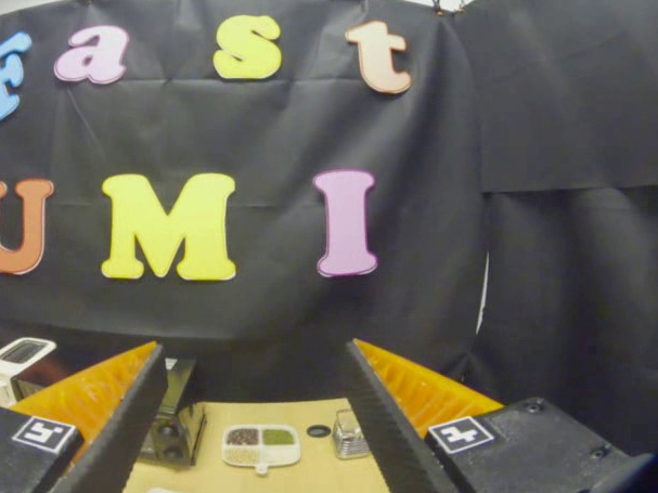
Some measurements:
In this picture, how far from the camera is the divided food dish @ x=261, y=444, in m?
approx. 0.610 m

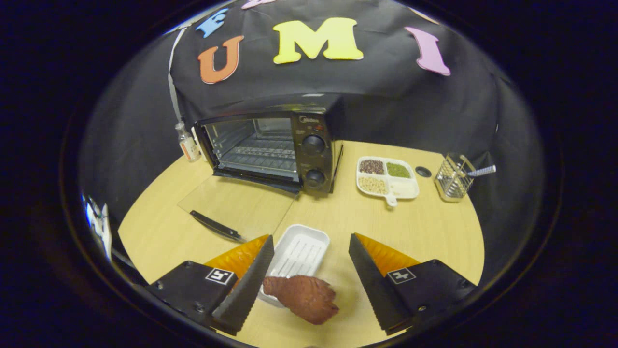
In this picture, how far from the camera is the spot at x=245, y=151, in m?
approx. 0.428 m

